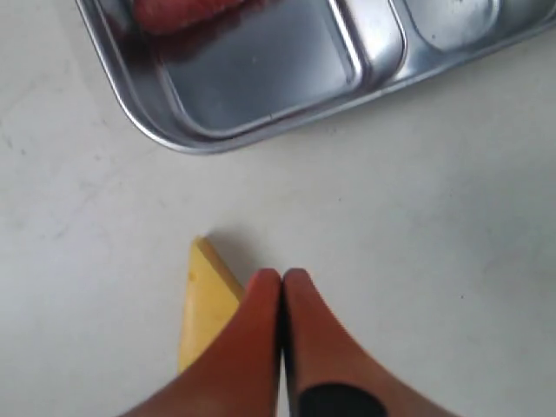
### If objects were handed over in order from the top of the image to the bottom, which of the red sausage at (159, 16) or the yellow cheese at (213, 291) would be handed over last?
The yellow cheese

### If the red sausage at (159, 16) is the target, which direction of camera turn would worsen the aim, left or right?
Right

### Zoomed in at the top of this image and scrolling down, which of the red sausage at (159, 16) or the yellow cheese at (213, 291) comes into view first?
The red sausage

